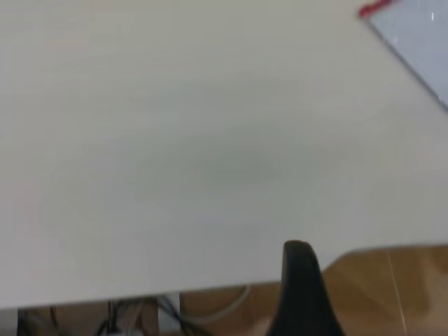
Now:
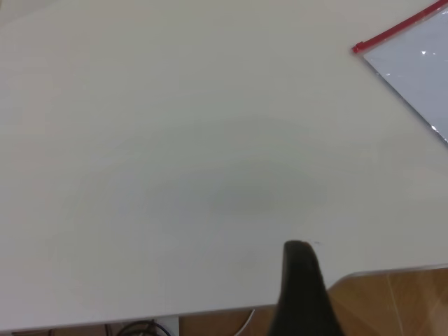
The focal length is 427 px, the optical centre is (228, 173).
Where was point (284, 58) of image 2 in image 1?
[285, 22]
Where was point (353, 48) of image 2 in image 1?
[359, 12]
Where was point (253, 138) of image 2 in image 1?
[252, 109]
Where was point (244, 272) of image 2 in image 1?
[242, 247]
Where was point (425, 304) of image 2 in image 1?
[421, 272]
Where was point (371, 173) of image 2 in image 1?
[374, 146]
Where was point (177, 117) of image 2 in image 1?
[172, 86]
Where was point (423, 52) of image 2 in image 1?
[432, 17]
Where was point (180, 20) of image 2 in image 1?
out of view
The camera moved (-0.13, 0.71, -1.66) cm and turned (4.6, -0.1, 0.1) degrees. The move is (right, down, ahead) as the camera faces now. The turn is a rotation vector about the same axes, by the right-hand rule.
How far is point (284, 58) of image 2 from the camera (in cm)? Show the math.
Same point in image 1: (285, 22)
Lens distortion: small
With the camera's turn undone = (285, 22) rotated by (-4.6, 0.1, -0.1) degrees = (284, 59)
Disparity in y = 59 - 58 = 1 px, too small to triangulate
Depth by eye ~ 56.5 cm
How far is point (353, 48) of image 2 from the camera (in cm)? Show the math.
Same point in image 1: (359, 12)
Lens distortion: small
With the camera's turn undone = (359, 12) rotated by (-4.6, 0.1, -0.1) degrees = (356, 50)
Disparity in x = 356 - 353 = 3 px, too small to triangulate
Depth by eye ~ 57.0 cm
